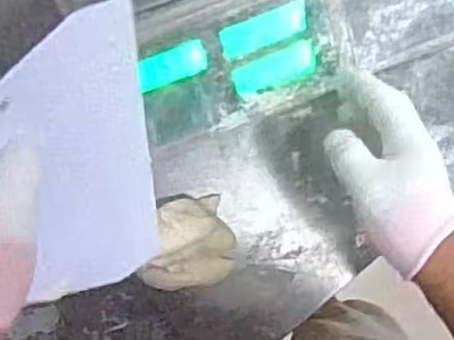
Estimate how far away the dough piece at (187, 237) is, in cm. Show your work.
Opposite edges: (138, 270), (232, 270)
Real size ≈ 8.0 cm
Apparent size = 232 − 138 = 94 px
Focal length ≈ 700 px
Depth = focal length × real size / apparent size = 700 × 8.0 / 94 = 59.6 cm
